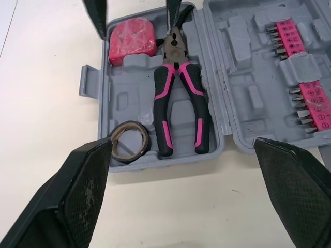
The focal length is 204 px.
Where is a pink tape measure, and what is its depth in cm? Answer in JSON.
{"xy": [131, 41], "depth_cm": 24.3}
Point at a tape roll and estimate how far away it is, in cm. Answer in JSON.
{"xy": [129, 147], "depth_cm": 20.3}
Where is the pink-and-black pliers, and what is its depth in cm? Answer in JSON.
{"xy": [194, 85], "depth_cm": 20.3}
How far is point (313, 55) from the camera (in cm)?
19.4
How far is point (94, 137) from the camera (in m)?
0.22
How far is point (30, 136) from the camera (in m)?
0.25
